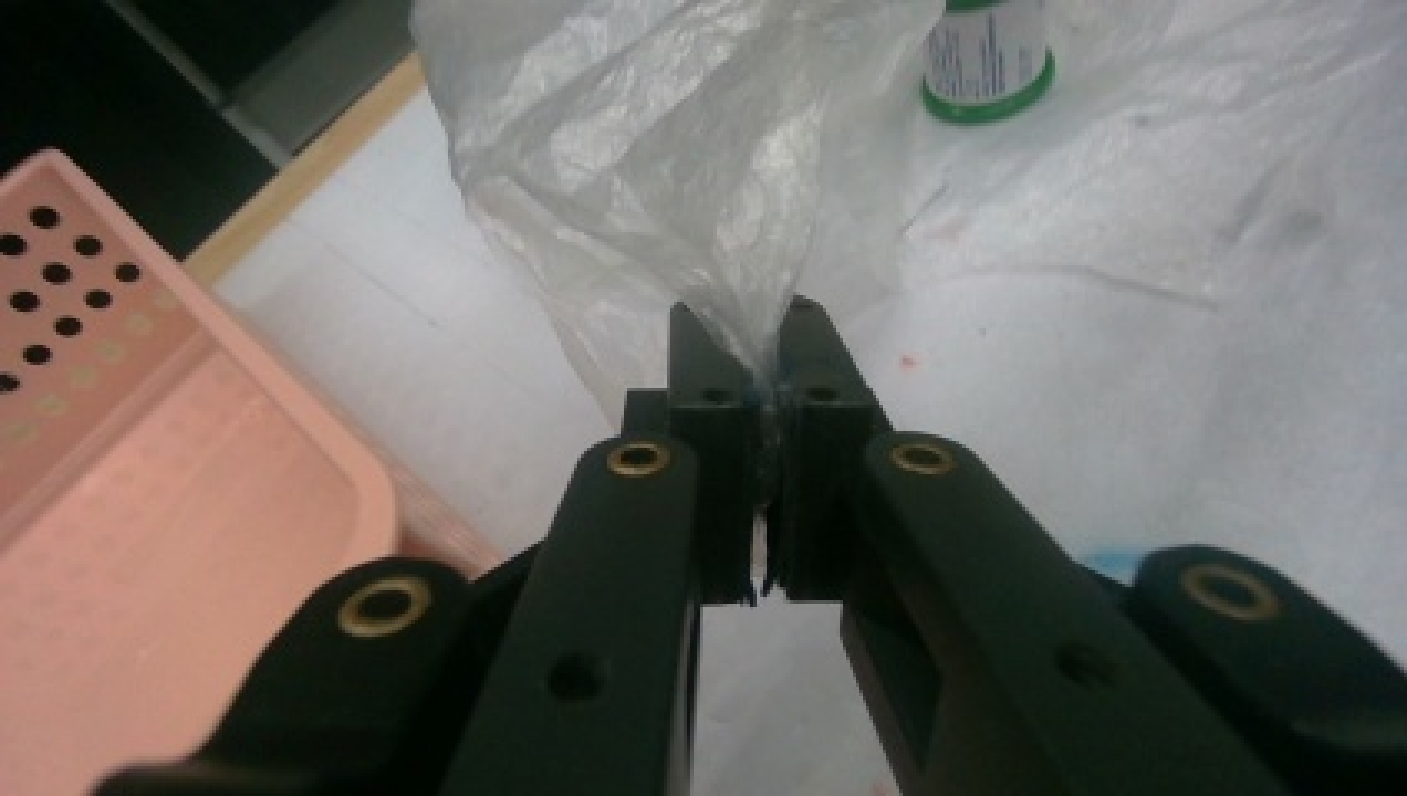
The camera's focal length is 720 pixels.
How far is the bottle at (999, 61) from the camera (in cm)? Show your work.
Real size ≈ 3.7 cm
Edges: (927, 61), (1053, 61)
Size in the image = 1053 - 927 = 126 px
Distance = focal length × real size / size in the image = 720 × 3.7 / 126 = 21.1 cm
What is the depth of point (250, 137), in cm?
137.1
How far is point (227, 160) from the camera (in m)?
1.397
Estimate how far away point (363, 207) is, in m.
0.327
